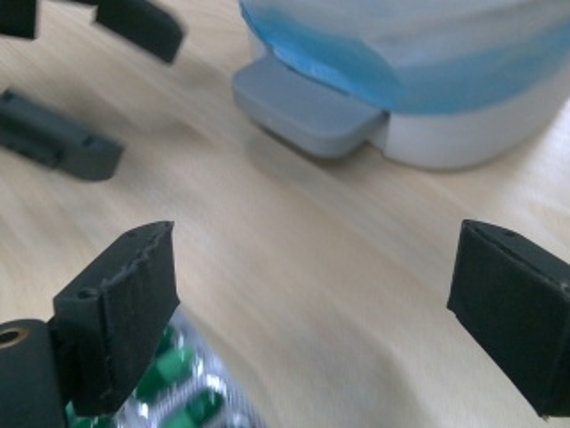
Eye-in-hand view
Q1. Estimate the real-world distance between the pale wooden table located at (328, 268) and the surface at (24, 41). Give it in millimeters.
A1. 262 millimeters

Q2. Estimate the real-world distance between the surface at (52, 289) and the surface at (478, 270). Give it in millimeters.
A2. 150 millimeters

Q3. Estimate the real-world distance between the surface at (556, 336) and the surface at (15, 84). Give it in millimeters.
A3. 285 millimeters

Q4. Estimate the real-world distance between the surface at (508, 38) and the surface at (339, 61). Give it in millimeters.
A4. 66 millimeters

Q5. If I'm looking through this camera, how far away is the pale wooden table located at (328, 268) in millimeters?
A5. 156 millimeters

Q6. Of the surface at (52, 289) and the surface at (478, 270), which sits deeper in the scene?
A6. the surface at (52, 289)

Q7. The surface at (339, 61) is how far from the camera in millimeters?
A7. 167 millimeters

